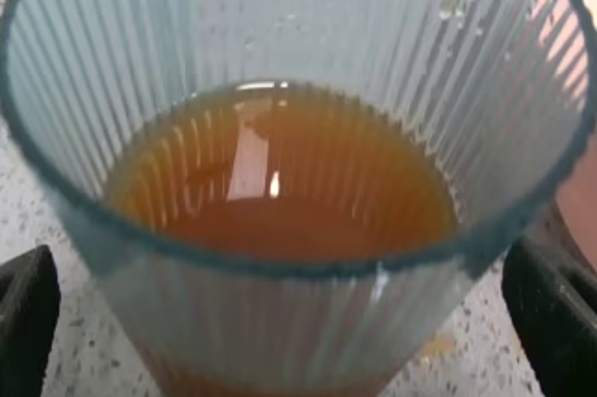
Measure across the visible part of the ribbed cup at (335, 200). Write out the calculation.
Actual span ≈ 5.8 cm
Edges: (52, 200), (547, 200)
Span in the image = 547 − 52 = 495 px
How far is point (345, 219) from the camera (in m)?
0.130
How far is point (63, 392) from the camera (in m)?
0.171
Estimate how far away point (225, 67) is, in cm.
13.1
